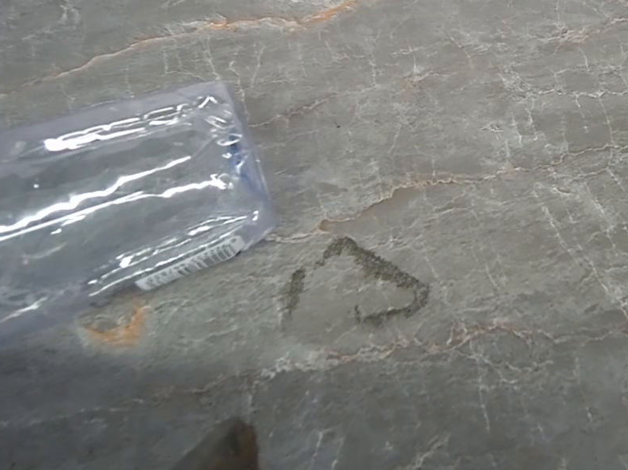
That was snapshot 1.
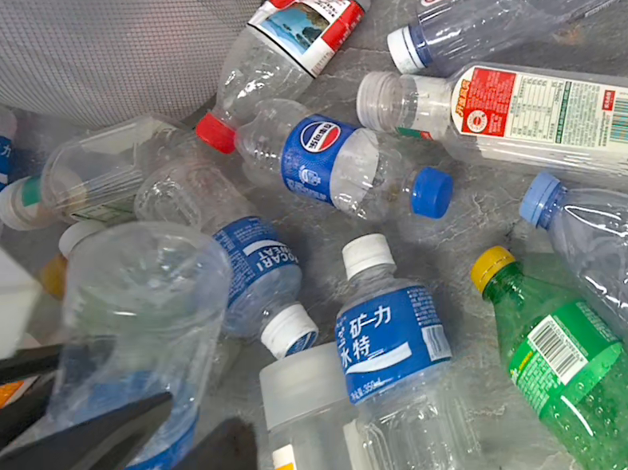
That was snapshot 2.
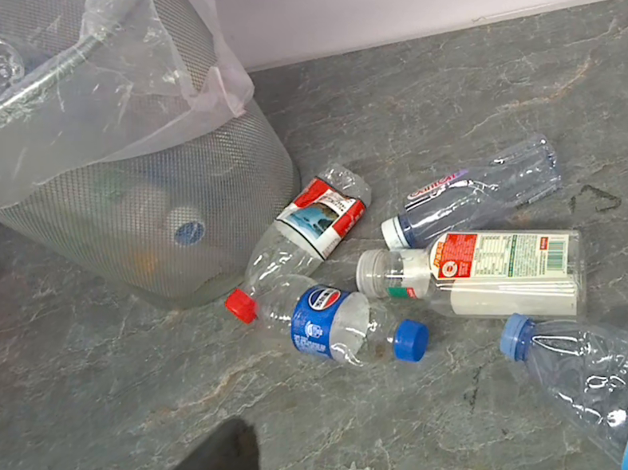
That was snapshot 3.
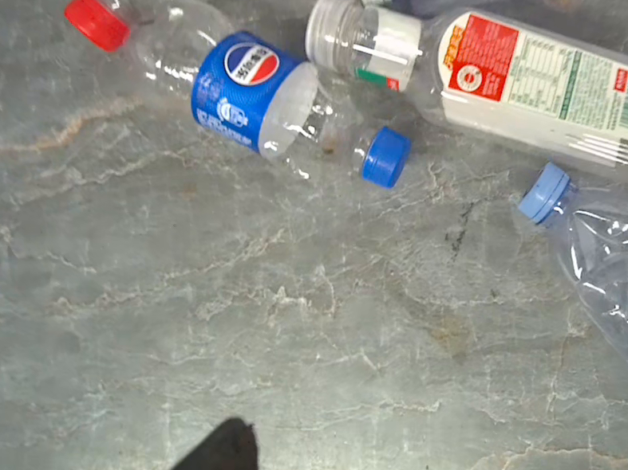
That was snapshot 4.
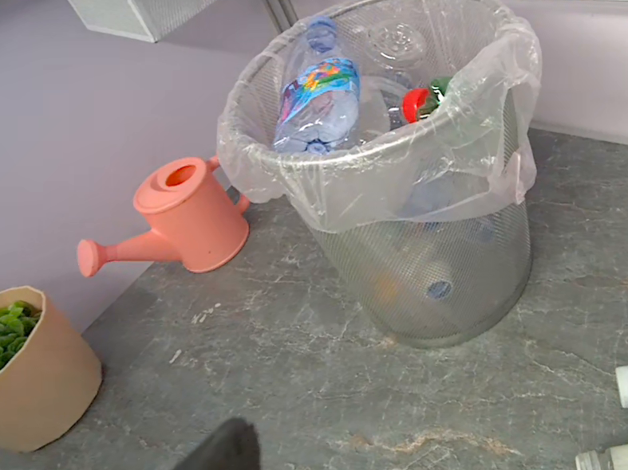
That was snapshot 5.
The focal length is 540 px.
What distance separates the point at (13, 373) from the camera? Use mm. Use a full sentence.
The depth of the point at (13, 373) is 678mm.
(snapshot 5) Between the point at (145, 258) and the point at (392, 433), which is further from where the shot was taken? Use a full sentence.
Between the point at (392, 433) and the point at (145, 258), the greater distance from the camera belongs to the point at (145, 258).
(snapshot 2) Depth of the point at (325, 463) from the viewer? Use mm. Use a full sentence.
The scene depth at the point at (325, 463) is 349mm.
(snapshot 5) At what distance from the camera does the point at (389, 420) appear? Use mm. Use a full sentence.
The point at (389, 420) lies at roughly 571mm from the camera.
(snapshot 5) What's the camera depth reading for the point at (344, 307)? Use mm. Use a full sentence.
Along the camera's viewing axis, the point at (344, 307) is 690mm out.
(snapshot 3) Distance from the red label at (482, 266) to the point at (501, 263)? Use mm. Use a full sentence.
Taking depth into account, the point at (501, 263) and the red label at (482, 266) are 16mm apart.
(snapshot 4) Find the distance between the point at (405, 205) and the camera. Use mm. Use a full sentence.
Seen from the camera, the point at (405, 205) lies at a depth of 332mm.
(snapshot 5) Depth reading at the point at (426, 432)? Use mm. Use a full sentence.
The range from the camera to the point at (426, 432) is 546mm.
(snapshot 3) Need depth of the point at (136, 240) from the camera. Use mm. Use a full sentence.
The distance from the camera to the point at (136, 240) is 553mm.
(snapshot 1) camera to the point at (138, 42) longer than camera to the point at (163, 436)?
Yes.
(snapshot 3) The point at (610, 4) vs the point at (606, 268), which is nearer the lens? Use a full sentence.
Comparing the point at (610, 4) and the point at (606, 268), the smaller distance from the camera belongs to the point at (606, 268).
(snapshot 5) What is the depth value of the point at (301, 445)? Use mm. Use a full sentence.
From the lens, the point at (301, 445) is about 603mm away.
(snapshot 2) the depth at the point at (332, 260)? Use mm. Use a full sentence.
The point at (332, 260) lies at roughly 429mm from the camera.
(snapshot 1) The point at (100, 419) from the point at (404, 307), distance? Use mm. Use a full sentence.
A string stretched from the point at (100, 419) to the point at (404, 307) would measure 93mm.
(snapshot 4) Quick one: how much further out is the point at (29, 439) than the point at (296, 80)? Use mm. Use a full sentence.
Compared with the point at (296, 80), the point at (29, 439) is farther from the lens by 89mm.
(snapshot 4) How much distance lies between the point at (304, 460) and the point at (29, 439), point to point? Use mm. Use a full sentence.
Going straight from the point at (304, 460) to the point at (29, 439) covers 153mm.
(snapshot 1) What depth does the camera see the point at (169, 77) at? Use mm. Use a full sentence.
The distance between the lens and the point at (169, 77) is 272mm.
